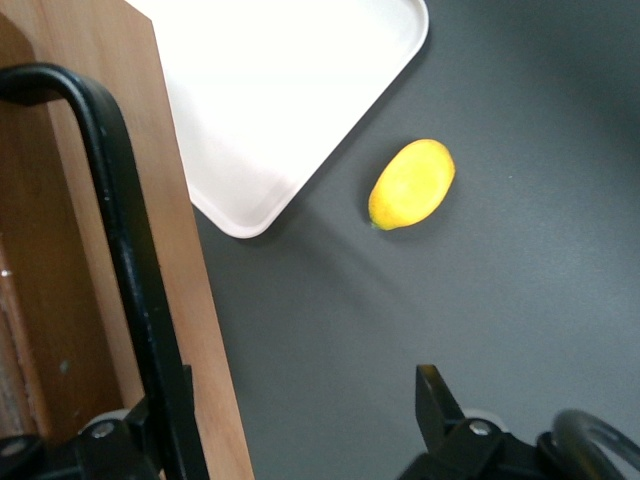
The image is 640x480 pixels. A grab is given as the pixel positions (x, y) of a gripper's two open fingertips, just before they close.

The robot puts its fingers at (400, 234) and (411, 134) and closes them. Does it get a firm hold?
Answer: Yes

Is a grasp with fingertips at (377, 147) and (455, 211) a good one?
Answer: Yes

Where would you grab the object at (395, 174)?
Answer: [[375, 162], [442, 213]]

